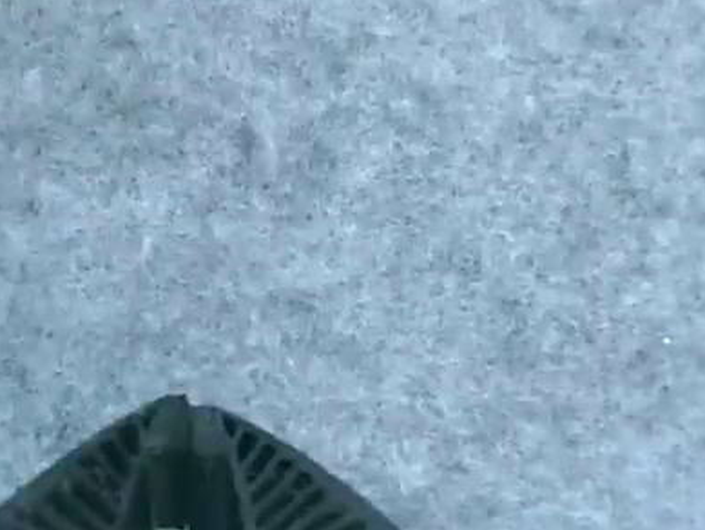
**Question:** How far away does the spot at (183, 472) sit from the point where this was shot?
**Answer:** ~11.3 centimetres

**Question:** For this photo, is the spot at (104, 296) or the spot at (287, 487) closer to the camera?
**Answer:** the spot at (287, 487)

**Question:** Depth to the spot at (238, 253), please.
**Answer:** ~16.0 centimetres

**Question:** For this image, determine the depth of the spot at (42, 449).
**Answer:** ~15.0 centimetres

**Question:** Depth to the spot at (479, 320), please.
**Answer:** ~16.3 centimetres

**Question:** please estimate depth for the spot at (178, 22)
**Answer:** ~16.5 centimetres

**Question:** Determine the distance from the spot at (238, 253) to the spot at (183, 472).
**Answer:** ~5.6 centimetres

